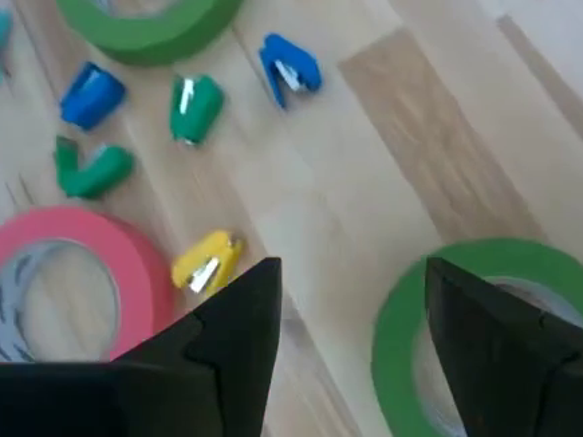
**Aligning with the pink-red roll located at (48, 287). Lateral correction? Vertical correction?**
Correction is 6.7 in left and 3.2 in down.

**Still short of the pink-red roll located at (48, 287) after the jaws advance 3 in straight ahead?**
yes

